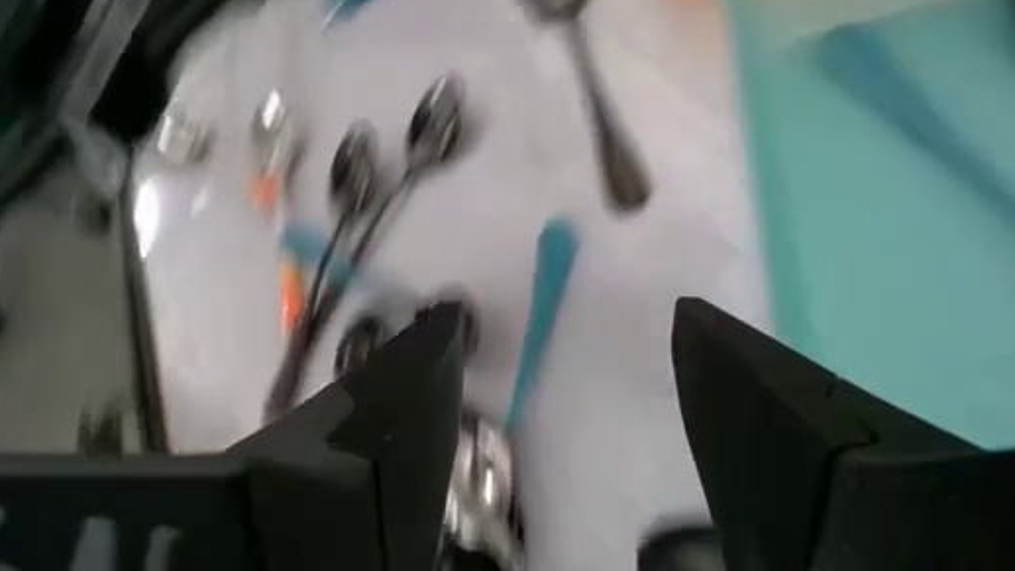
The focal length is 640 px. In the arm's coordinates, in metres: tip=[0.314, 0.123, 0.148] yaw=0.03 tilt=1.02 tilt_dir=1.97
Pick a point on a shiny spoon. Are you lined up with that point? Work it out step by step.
Shiny spoon: at (356, 175)
Where the gripper would land if lowered straight down: (755, 474)
Gap right in the picture ≈ -0.181 m
Gap up in the picture ≈ 0.177 m
Picture right, in the arm's axes = (cos(yaw), sin(yaw)) = (cos(0.03), sin(0.03)) = (1.000, 0.030)
Picture up, in the arm's axes = (-sin(yaw), cos(yaw)) = (-0.030, 1.000)
Move = gap right * picture right + gap up * picture up = -0.181 * (1.000, 0.030) + 0.177 * (-0.030, 1.000) = (-0.186, 0.172) m
Target = tip + move = (0.314, 0.123) + (-0.186, 0.172) = (0.128, 0.295) m
Distance to move = sqrt((-0.186)^2 + 0.172^2) = 0.253 m
Lined up (within 0.02 m)? 0.253 >= 0.02, so no
